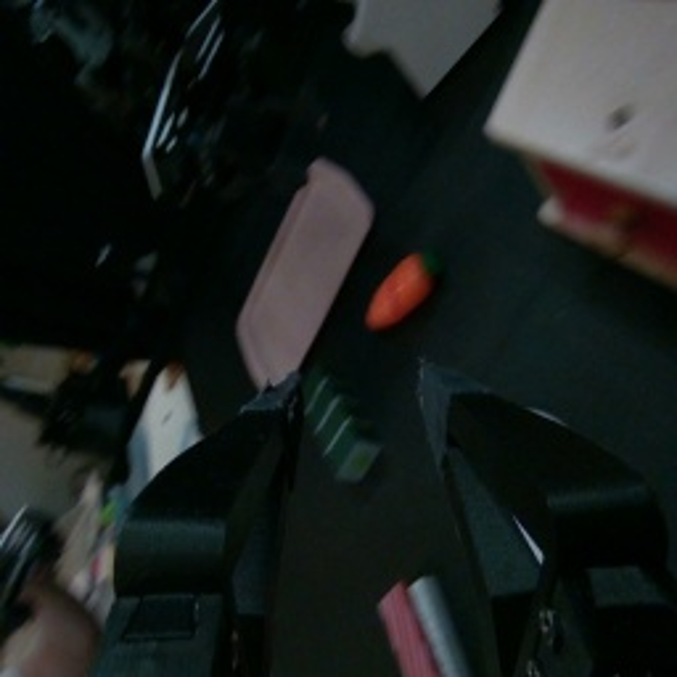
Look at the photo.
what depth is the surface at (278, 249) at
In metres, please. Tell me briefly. The depth of the surface at (278, 249) is 0.615 m.
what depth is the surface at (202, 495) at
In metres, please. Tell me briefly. The depth of the surface at (202, 495) is 0.078 m.
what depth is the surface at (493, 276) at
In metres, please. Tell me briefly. The depth of the surface at (493, 276) is 0.373 m.
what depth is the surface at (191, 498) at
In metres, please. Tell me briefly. The depth of the surface at (191, 498) is 0.077 m.
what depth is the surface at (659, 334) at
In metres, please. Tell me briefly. The depth of the surface at (659, 334) is 0.278 m.
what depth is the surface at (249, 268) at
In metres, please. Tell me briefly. The depth of the surface at (249, 268) is 0.658 m.
